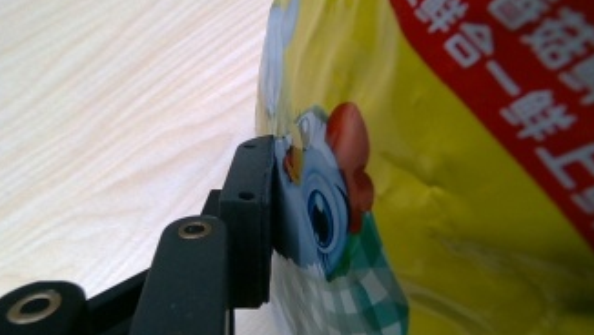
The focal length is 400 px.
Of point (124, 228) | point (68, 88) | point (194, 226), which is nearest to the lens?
point (194, 226)

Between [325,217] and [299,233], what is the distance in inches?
0.51

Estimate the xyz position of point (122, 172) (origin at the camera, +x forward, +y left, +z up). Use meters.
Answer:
(0.200, 0.088, -0.002)

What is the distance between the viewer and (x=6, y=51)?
0.853 feet

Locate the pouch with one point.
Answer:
[481, 226]

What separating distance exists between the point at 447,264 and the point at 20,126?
0.814 ft

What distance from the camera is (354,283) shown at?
68 mm

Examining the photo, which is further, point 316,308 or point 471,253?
point 316,308

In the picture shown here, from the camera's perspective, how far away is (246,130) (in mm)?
208

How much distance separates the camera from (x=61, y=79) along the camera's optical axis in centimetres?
24.1

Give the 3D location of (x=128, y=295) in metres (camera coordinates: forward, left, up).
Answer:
(0.075, 0.032, -0.024)

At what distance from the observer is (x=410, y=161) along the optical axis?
0.178 feet

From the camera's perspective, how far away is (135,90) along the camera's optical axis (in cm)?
23.1

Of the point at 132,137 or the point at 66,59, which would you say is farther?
the point at 66,59

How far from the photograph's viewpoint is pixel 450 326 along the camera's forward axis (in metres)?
0.055

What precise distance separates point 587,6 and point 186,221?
7.1cm

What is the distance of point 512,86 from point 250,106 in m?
0.181

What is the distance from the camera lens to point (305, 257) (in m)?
0.083
